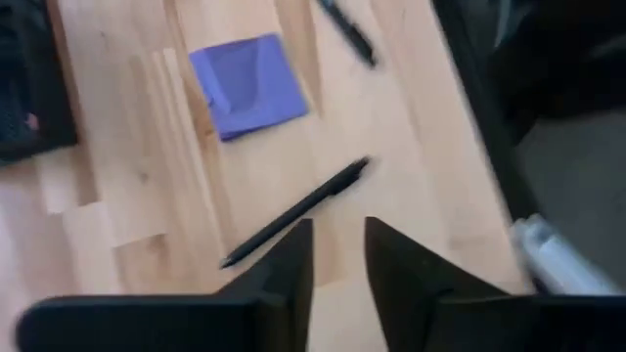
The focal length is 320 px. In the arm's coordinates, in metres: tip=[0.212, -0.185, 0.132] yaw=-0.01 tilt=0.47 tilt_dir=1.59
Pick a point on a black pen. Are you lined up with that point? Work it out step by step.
Black pen: pixel (348, 175)
Spot straight below the gripper: (331, 225)
Offset right in the picture ≈ 0.015 m
Offset up in the picture ≈ 0.040 m
Picture right, in the arm's axes = (cos(yaw), sin(yaw)) = (cos(-0.01), sin(-0.01)) = (1.000, -0.010)
Picture up, in the arm's axes = (-sin(yaw), cos(yaw)) = (0.010, 1.000)
Move = offset right * picture right + offset up * picture up = 0.015 * (1.000, -0.010) + 0.040 * (0.010, 1.000) = (0.015, 0.040) m
Goal = tip + move = (0.212, -0.185) + (0.015, 0.040) = (0.227, -0.145) m
Length of the move = sqrt(0.015^2 + 0.040^2) = 0.043 m
Lined up (within 0.02 m)? 0.043 >= 0.02, so no
